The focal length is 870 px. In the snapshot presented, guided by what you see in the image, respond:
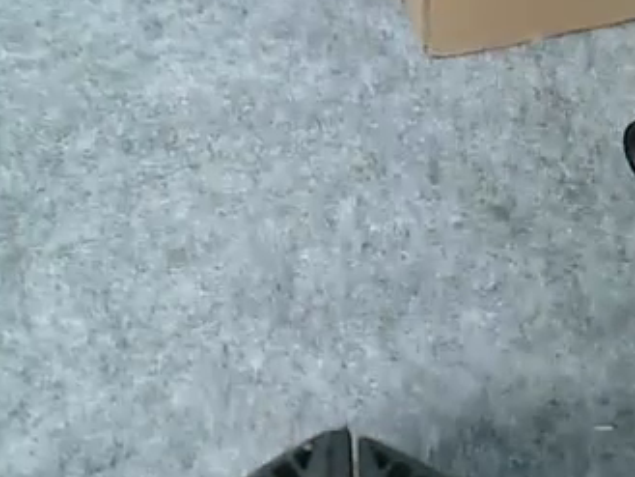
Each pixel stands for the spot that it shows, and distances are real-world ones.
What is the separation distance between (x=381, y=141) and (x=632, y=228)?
0.06 m

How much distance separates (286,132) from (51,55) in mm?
66

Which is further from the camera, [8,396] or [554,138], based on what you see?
[554,138]

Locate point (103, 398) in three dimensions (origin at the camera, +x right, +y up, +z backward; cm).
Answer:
(-4.5, -3.4, -18.8)

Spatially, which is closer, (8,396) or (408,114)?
(8,396)

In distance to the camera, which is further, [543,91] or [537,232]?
[543,91]

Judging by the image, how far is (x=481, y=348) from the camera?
0.18 metres

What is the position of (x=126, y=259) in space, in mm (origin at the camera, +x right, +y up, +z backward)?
(-43, -5, -205)

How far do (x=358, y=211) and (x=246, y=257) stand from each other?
0.03 metres

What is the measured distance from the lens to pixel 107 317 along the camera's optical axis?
0.20 metres

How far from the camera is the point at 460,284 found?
0.19 meters

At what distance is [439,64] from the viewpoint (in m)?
0.23

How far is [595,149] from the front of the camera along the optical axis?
0.21 m

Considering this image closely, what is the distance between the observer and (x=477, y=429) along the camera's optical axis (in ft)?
0.58

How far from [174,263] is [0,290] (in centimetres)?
3.8

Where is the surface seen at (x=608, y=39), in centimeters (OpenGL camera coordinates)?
(7.6, 5.2, -22.5)

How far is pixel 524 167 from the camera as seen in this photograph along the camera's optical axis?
20.8cm

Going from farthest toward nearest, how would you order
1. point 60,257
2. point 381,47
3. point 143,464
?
point 381,47, point 60,257, point 143,464

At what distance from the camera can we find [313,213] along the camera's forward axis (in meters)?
0.21

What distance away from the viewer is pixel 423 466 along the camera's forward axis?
11.7 centimetres

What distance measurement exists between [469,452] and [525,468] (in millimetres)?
12

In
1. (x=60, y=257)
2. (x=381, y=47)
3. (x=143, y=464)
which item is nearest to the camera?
(x=143, y=464)

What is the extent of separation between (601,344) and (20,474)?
0.12 metres
